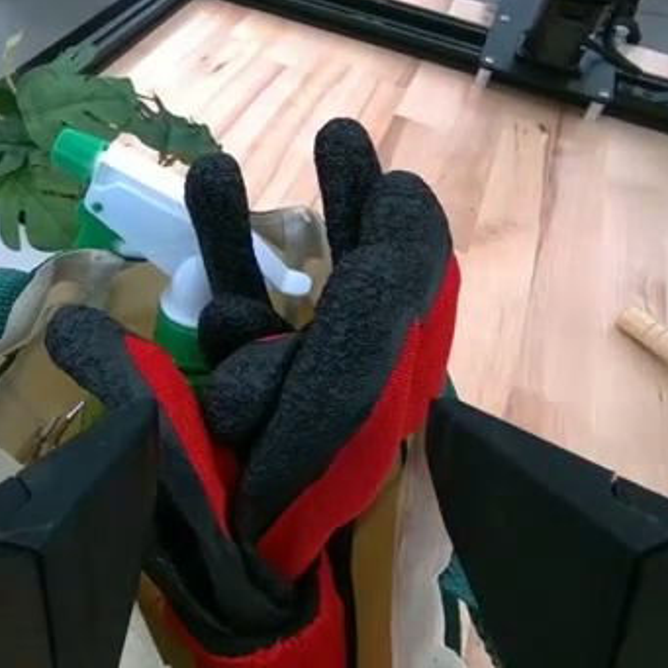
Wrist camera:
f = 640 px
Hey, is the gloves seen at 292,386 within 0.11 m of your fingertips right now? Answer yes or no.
Yes

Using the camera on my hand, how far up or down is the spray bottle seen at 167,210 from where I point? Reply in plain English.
Looking through the wrist camera, the vertical separation between the gripper's forward line and the spray bottle seen at 167,210 is 0.02 m up.

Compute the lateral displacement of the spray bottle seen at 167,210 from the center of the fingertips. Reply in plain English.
For the fingers to line up with the spray bottle seen at 167,210, the hand should shift 0.03 m to the left.

